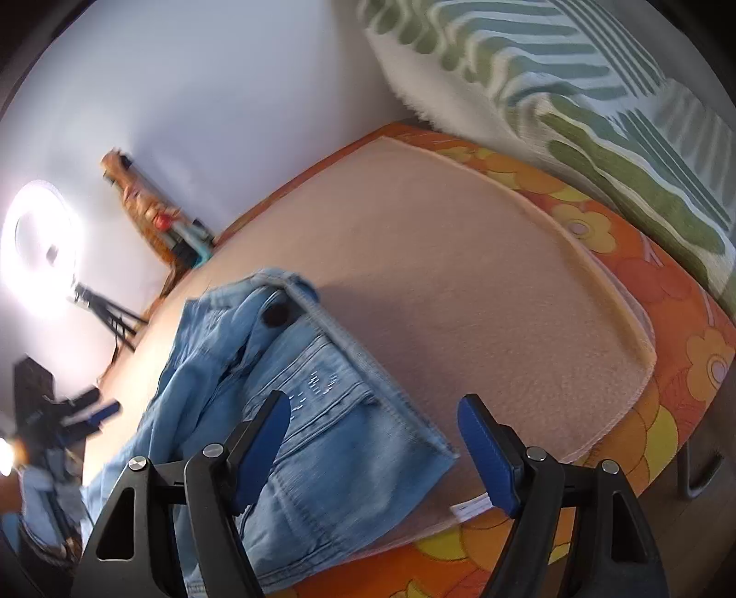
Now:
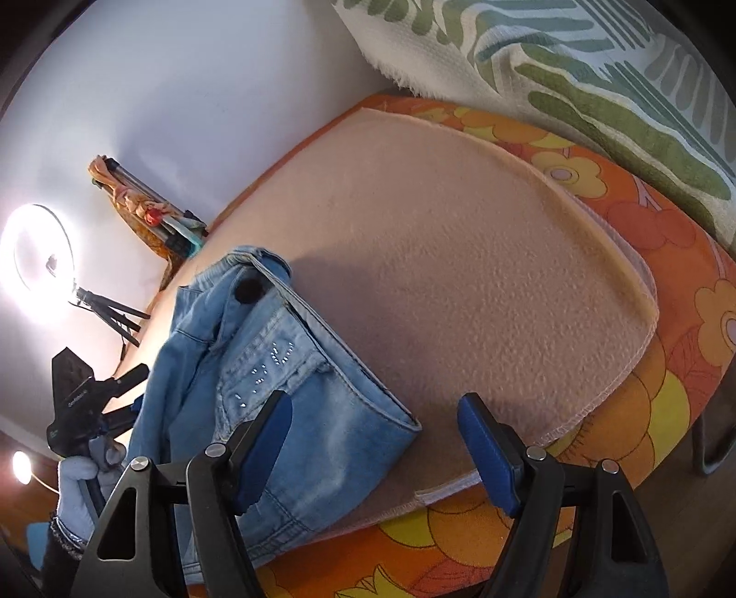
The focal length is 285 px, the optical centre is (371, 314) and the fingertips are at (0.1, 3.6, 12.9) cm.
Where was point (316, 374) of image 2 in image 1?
[360, 405]
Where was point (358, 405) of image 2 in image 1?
[405, 437]
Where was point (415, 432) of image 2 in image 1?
[453, 459]
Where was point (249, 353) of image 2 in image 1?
[283, 380]
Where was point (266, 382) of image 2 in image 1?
[304, 410]
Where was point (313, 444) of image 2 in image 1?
[356, 471]
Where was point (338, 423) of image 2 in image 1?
[383, 452]
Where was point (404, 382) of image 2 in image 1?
[441, 414]
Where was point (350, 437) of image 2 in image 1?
[396, 465]
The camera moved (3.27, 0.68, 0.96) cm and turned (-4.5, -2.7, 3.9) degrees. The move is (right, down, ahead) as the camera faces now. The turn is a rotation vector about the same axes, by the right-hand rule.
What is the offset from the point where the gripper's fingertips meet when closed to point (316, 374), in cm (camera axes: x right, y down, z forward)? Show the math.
In image 1: (360, 405)
Lens distortion: small
With the camera's turn undone = (360, 405) rotated by (4.5, 2.7, -3.9) degrees = (379, 381)
Disparity in x = 379 − 316 = 63 px
Pixels from centre = 379 − 371 = 8 px
Depth = (focal length × move right − pixels from centre × move ahead) ÷ disparity = (285 × 3.27 − 8 × 0.96) ÷ 63 = (931.95 − 7.68) ÷ 63 = 924.27 ÷ 63 = 14.7 cm
Right of the camera = (x − centre x) × depth ÷ focal length = (316 − 371) × 14.7 ÷ 285 = -2.8 cm
Down from the camera = (y − centre y) × depth ÷ focal length = (374 − 314) × 14.7 ÷ 285 = 3.1 cm
From the fingertips = (right, down, depth) − fingertips = (-2.8, 3.1, 14.7) − (0.1, 3.6, 12.9) = (-2.9, -0.5, 1.8) cm
Between the fingers? no
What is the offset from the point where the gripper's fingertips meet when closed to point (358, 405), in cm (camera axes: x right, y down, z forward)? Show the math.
In image 1: (405, 437)
Lens distortion: small
With the camera's turn undone = (405, 437) rotated by (4.5, 2.7, -3.9) degrees = (425, 409)
Disparity in x = 425 − 358 = 67 px
Pixels from centre = 425 − 371 = 54 px
Depth = (focal length × move right − pixels from centre × move ahead) ÷ disparity = (285 × 3.27 − 54 × 0.96) ÷ 67 = (931.95 − 51.84) ÷ 67 = 880.11 ÷ 67 = 13.1 cm
Right of the camera = (x − centre x) × depth ÷ focal length = (358 − 371) × 13.1 ÷ 285 = -0.6 cm
Down from the camera = (y − centre y) × depth ÷ focal length = (405 − 314) × 13.1 ÷ 285 = 4.2 cm
From the fingertips = (right, down, depth) − fingertips = (-0.6, 4.2, 13.1) − (0.1, 3.6, 12.9) = (-0.7, 0.6, 0.2) cm
Between the fingers? yes
